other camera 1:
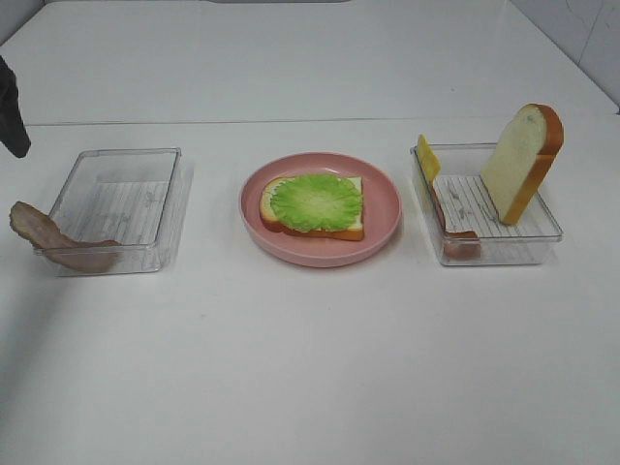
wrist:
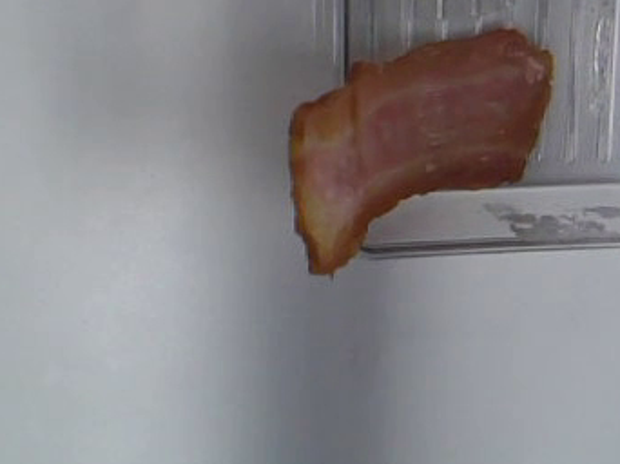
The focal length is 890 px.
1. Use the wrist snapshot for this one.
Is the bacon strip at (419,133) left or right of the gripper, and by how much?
Right: 2.8 cm.
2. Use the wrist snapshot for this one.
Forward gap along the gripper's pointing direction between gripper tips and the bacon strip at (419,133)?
15.9 cm.
